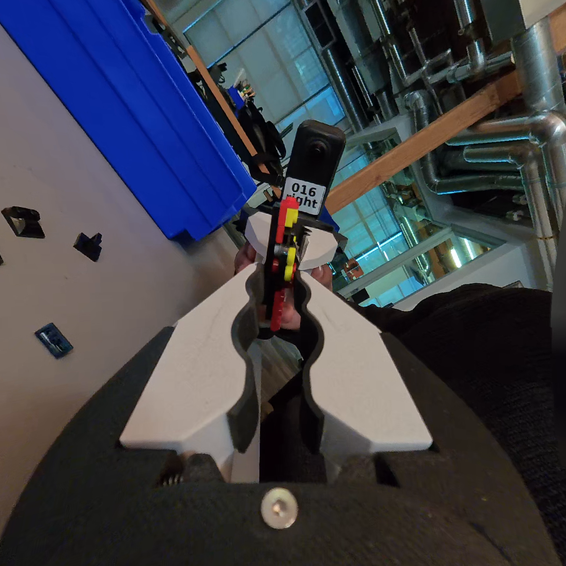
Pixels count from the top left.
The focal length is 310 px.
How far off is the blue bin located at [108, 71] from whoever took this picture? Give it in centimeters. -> About 29.1 centimeters
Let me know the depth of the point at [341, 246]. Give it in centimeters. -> About 24.4 centimeters
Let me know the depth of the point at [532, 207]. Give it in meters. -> About 2.515 meters
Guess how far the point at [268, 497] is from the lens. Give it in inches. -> About 2.0 inches
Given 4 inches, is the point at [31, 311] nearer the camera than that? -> No
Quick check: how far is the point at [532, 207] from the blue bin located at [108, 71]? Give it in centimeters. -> About 314.2 centimeters
